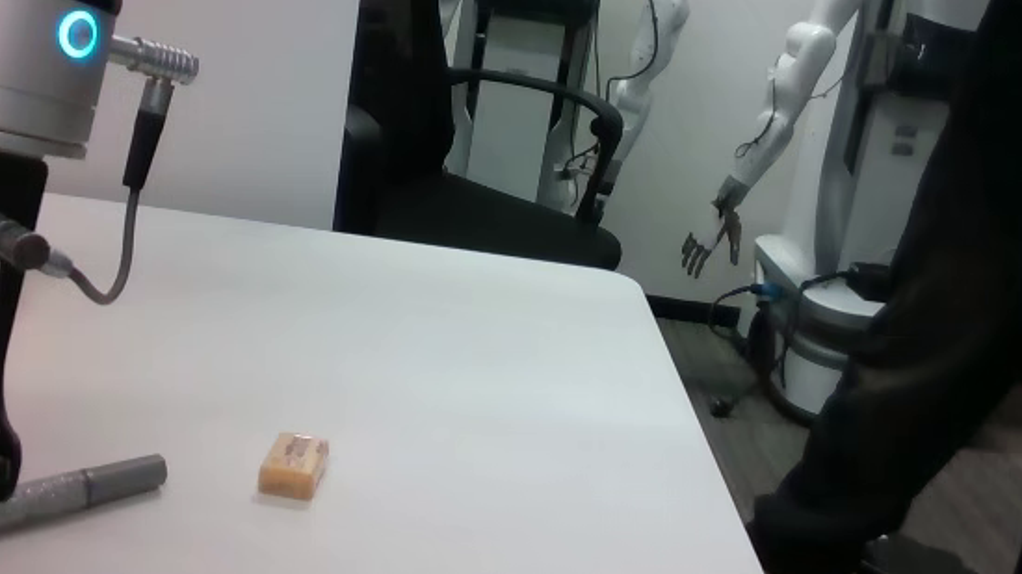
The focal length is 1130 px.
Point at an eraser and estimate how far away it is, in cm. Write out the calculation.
Location: (292, 465)
Endpoints: (265, 460), (323, 472)
Apparent size = √((323 - 265)² + (472 - 460)²) = 59 px
Real size ≈ 2.4 cm
Distance = focal length × real size / apparent size = 1130 × 2.4 / 59 = 46.0 cm
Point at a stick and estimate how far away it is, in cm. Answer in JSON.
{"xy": [78, 487], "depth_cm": 42.5}
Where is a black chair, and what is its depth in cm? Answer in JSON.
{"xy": [433, 112], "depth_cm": 207.0}
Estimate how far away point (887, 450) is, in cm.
145.2
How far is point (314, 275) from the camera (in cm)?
72.0
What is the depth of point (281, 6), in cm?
83.3
